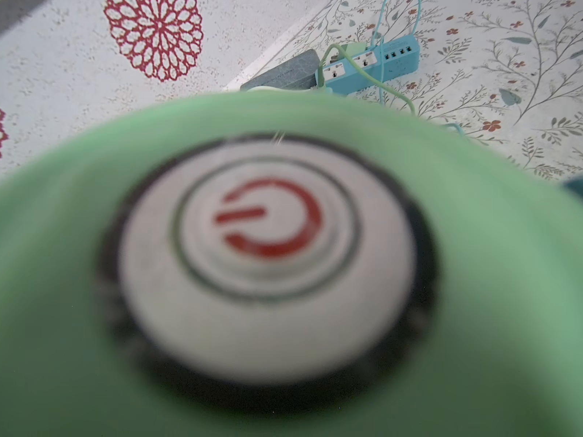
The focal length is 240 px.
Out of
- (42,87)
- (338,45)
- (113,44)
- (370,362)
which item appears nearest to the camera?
(370,362)

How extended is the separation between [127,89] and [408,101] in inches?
18.29

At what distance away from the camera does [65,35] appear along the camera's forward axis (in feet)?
1.101

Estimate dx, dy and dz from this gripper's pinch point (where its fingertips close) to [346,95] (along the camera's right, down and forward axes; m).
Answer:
(0.096, -0.242, 0.317)

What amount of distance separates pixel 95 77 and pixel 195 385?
1.616 feet

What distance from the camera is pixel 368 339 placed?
0.126 metres

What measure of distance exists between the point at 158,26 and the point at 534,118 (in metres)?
0.559

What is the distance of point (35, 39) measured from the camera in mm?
317

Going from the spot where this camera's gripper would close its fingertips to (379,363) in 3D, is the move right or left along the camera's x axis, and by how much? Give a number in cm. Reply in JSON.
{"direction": "right", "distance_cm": 4.7}

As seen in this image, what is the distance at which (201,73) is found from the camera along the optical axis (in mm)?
493

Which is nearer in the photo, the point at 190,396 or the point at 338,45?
the point at 190,396

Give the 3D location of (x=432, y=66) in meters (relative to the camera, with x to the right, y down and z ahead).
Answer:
(0.211, -0.214, 0.381)

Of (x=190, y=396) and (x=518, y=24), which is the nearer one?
(x=190, y=396)

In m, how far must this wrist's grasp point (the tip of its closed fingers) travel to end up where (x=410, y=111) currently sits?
0.363

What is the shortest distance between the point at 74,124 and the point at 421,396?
55.0 centimetres

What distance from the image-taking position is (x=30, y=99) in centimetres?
33.9

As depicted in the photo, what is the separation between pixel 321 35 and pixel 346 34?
0.184ft

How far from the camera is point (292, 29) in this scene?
22.96 inches

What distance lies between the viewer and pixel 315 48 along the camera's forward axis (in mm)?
503

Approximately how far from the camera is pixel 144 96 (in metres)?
0.440

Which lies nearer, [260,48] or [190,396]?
[190,396]

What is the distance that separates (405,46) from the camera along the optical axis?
1.227ft

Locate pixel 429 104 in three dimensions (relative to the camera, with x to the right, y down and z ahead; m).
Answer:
(0.189, -0.149, 0.351)

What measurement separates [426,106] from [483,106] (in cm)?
6.2

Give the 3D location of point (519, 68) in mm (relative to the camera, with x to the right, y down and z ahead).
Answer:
(292, -181, 333)

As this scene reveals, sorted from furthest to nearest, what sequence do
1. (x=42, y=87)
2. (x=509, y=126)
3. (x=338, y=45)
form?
(x=338, y=45), (x=42, y=87), (x=509, y=126)
